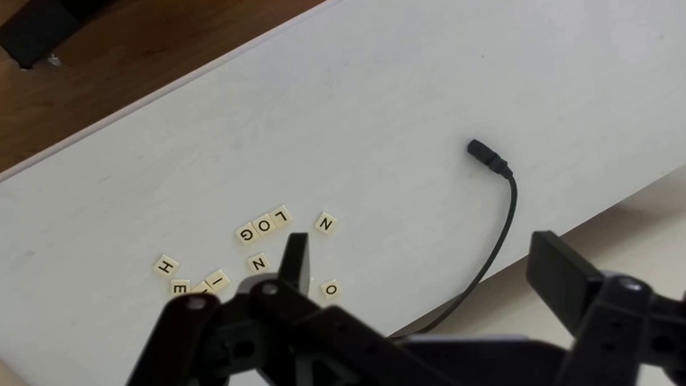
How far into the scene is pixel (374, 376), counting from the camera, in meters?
0.076 m
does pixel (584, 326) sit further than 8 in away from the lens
no
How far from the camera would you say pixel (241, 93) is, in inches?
14.9 in
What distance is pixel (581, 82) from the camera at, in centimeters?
45.3 cm
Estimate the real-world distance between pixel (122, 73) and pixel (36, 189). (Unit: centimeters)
64.7 cm
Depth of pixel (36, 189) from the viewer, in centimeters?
36.6 cm
